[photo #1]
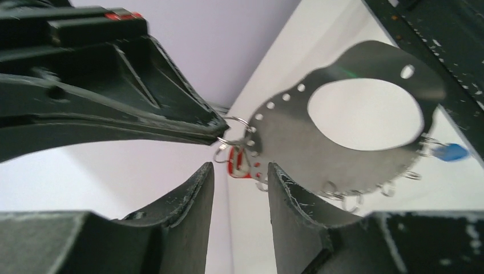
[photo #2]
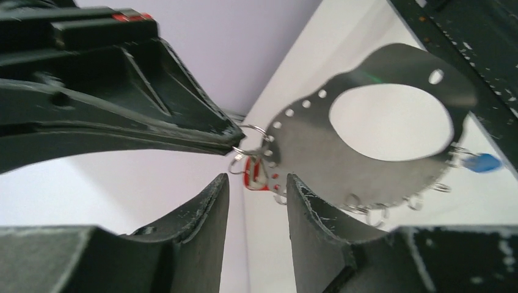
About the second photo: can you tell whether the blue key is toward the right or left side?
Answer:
Right
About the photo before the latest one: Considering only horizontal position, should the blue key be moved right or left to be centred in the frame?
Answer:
Left
